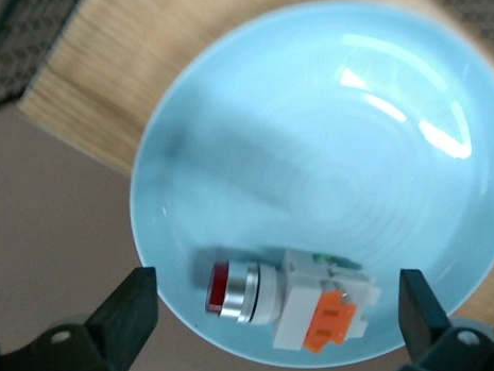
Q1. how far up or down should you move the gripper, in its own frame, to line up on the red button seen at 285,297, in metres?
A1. Down 0.021 m.

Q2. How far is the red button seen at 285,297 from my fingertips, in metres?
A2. 0.042 m.

